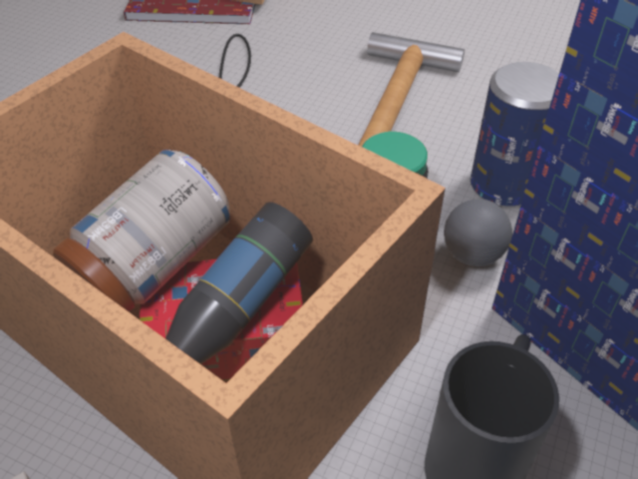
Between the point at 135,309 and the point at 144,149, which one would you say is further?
the point at 144,149

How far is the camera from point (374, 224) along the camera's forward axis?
1.591 feet

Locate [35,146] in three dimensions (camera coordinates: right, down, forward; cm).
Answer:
(-21.4, -7.0, 52.9)

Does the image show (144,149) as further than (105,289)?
Yes

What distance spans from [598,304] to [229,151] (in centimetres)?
29.2

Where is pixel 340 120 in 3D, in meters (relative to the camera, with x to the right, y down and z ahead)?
(0.023, -0.129, 0.756)

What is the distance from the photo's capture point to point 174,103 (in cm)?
55.4

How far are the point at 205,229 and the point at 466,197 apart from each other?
0.286m

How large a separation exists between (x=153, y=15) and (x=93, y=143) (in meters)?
0.377

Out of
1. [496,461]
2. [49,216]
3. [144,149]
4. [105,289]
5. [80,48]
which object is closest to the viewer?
[496,461]

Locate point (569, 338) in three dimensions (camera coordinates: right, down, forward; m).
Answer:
(0.187, 0.074, 0.521)

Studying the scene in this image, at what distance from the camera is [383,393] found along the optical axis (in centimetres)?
53.3

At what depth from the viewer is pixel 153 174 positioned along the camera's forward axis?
1.605 ft

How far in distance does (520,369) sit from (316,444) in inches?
5.62

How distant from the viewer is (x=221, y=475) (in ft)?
1.333

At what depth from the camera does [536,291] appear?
526 mm

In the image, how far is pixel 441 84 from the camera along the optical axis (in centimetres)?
79.8

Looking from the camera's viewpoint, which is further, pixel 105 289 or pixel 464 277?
pixel 464 277

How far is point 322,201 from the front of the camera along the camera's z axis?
0.508 meters

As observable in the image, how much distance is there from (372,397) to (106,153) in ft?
0.980

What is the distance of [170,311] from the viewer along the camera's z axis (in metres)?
0.504

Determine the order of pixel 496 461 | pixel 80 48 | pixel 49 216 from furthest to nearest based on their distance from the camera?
pixel 80 48 > pixel 49 216 > pixel 496 461

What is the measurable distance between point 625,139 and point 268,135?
235 millimetres
